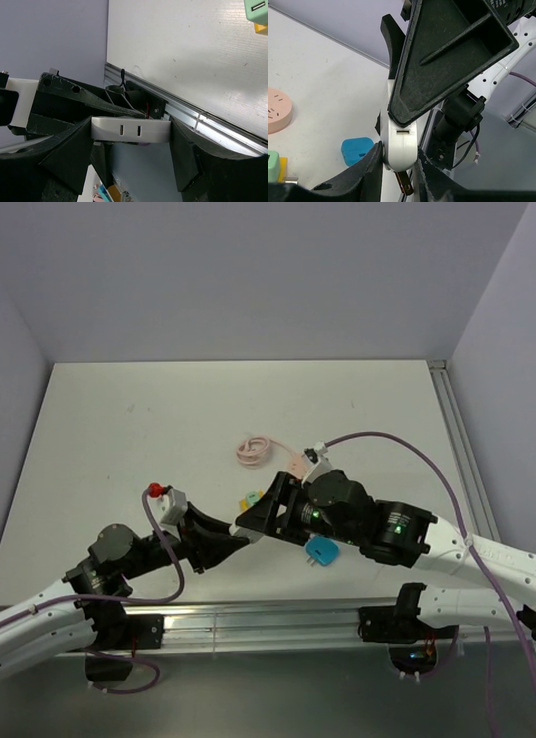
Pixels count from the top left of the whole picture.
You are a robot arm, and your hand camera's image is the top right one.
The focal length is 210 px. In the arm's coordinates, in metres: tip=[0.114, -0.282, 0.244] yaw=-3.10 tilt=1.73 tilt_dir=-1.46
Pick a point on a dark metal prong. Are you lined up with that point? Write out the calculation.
Dark metal prong: at (403, 183)
Going straight down, the gripper lands at: (399, 149)
Offset right in the picture ≈ 0.006 m
Offset up in the picture ≈ -0.025 m
Picture right, in the arm's axes = (cos(yaw), sin(yaw)) = (cos(-3.10), sin(-3.10)) = (-0.999, -0.042)
Picture up, in the arm's axes = (-sin(yaw), cos(yaw)) = (0.042, -0.999)
Move = offset right × picture right + offset up × picture up = 0.006 × (-0.999, -0.042) + (-0.025) × (0.042, -0.999) = (-0.007, 0.025) m
Goal = tip + move = (0.114, -0.282) + (-0.007, 0.025) = (0.107, -0.257) m
Length of the move = √((-0.007)² + 0.025²) = 0.026 m
Lined up (within 0.02 m)? 0.026 ≥ 0.02, so no
